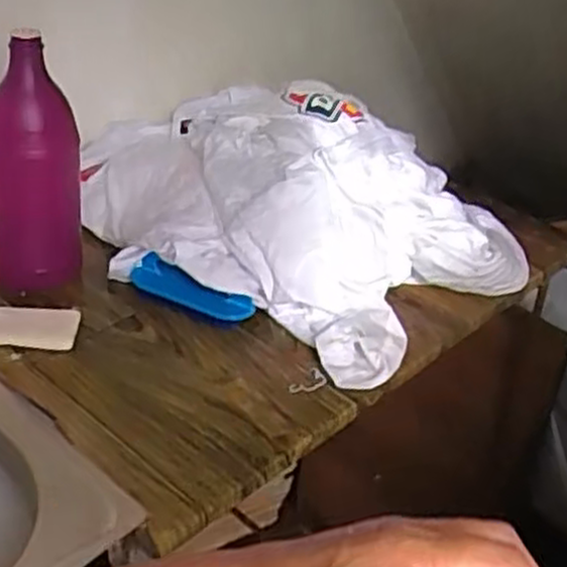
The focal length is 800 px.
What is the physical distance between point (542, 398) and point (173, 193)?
25.80 inches

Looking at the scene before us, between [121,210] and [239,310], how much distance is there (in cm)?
21.2

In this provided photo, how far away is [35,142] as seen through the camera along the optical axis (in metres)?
0.716

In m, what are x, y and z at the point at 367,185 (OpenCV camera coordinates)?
(0.088, -0.102, 0.830)

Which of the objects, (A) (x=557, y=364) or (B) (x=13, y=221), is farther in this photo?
(A) (x=557, y=364)

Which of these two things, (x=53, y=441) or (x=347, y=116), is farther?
(x=347, y=116)

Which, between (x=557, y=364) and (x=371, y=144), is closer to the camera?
(x=371, y=144)

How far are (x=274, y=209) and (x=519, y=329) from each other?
527 millimetres

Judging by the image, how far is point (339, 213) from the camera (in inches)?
31.55

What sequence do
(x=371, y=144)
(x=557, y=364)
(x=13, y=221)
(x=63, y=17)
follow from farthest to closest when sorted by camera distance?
(x=63, y=17) > (x=557, y=364) > (x=371, y=144) > (x=13, y=221)

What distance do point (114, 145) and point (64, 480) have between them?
495 millimetres

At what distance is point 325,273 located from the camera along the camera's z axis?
30.65 inches

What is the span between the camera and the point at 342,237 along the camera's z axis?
793mm

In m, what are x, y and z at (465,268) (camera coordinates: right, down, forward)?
(0.190, -0.015, 0.835)

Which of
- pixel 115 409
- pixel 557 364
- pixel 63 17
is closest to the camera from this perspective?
pixel 115 409

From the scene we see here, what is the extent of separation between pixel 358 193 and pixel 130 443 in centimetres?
34.6

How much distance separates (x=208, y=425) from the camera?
67.7 centimetres

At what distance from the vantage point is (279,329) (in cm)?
79.1

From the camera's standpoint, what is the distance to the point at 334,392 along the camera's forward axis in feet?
2.356

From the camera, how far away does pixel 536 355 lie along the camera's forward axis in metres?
1.163

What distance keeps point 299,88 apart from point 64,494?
60.7 cm

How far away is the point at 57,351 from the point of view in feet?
2.379

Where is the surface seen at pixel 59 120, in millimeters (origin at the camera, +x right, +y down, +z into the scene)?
(-203, -148, 725)
